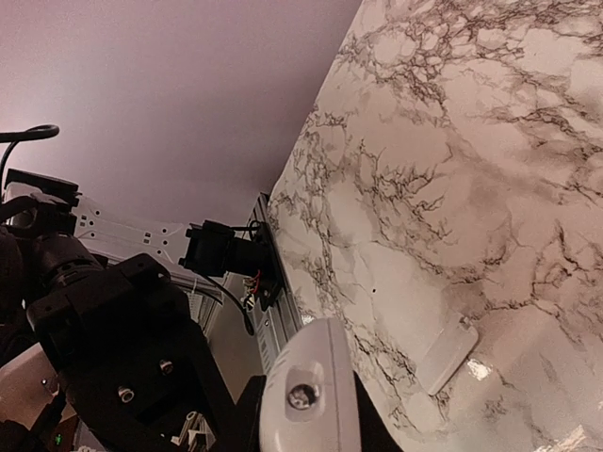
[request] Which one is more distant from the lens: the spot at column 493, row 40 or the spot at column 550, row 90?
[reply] The spot at column 493, row 40
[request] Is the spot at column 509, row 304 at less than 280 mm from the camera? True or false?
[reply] True
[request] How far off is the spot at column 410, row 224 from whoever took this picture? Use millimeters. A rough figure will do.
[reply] 270 mm
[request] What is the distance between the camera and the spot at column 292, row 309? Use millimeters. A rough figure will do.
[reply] 434 mm
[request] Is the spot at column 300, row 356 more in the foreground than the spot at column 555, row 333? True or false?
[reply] True
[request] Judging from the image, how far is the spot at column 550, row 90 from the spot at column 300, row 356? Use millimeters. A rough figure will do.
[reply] 230 mm
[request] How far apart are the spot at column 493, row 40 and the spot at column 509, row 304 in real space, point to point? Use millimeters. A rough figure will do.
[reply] 217 mm
